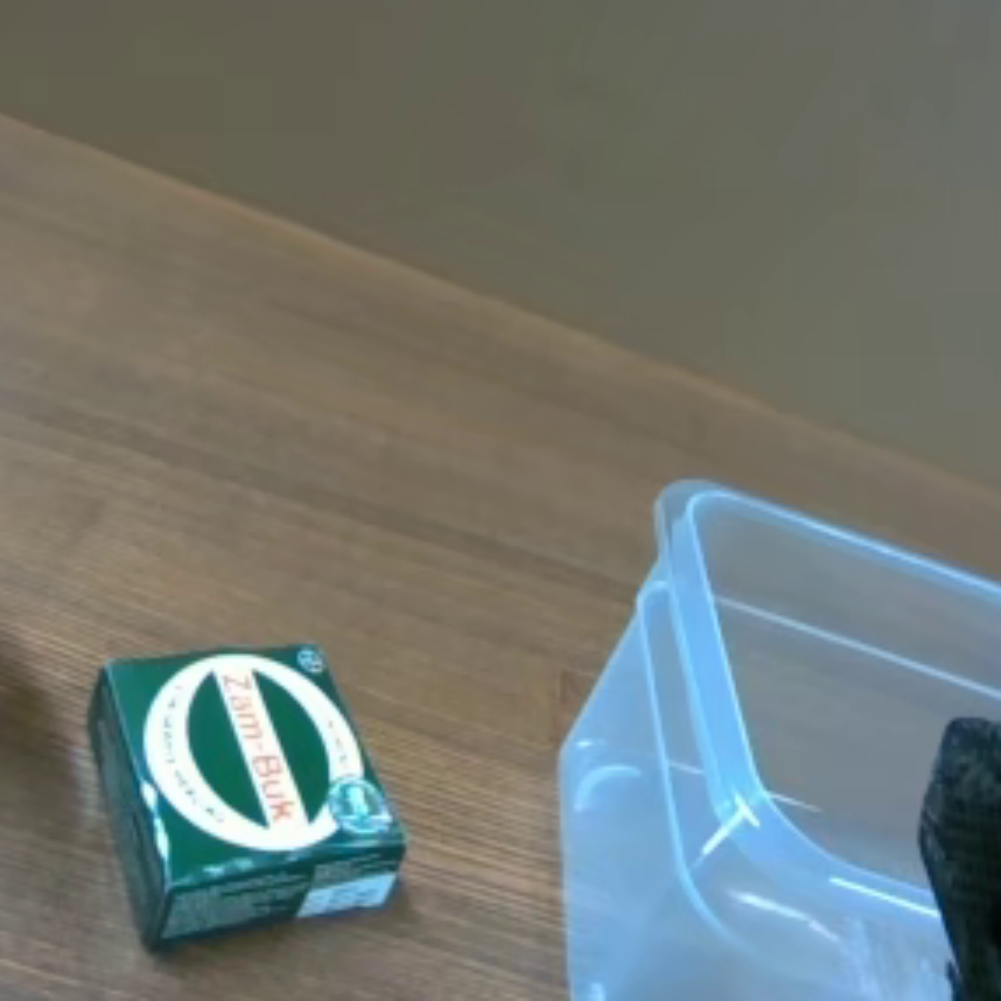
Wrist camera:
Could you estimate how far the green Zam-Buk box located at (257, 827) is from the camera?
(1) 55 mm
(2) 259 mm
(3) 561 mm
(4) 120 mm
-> (2)
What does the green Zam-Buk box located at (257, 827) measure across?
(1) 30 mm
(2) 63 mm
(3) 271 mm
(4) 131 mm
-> (2)
